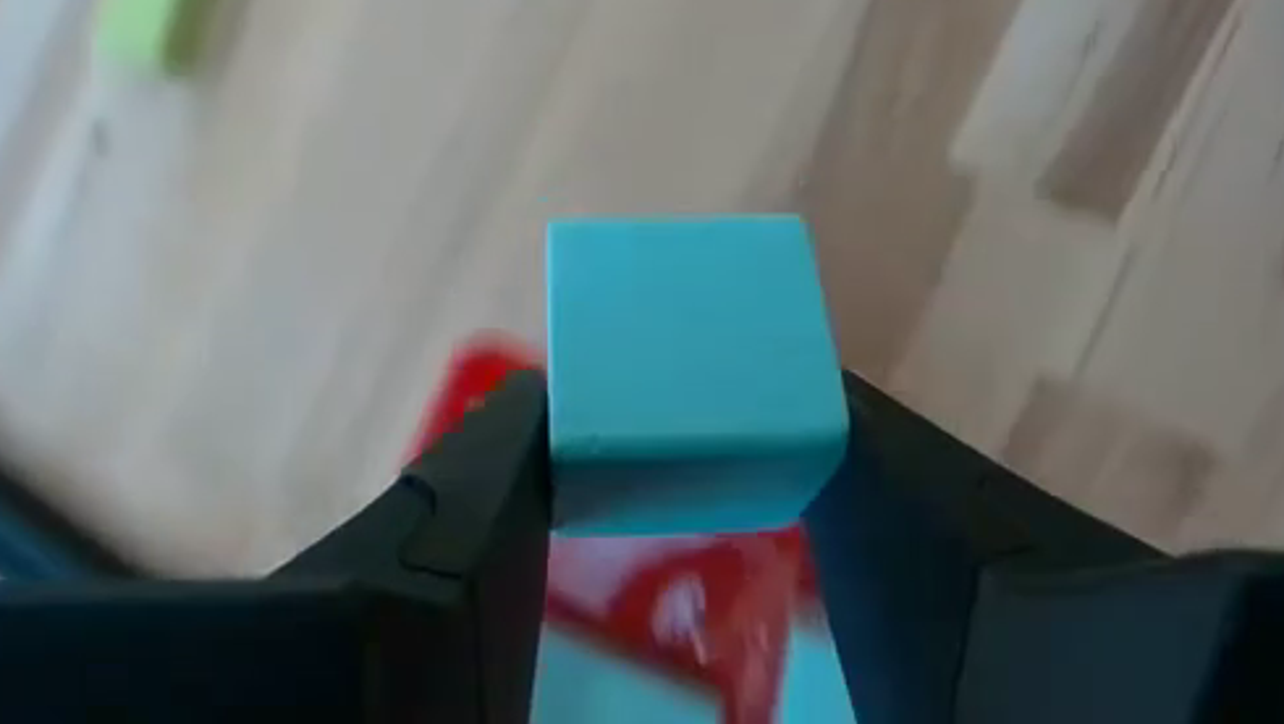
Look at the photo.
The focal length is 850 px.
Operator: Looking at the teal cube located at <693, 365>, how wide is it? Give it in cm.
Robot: 3.0 cm.
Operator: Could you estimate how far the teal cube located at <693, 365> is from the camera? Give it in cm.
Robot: 8.9 cm.
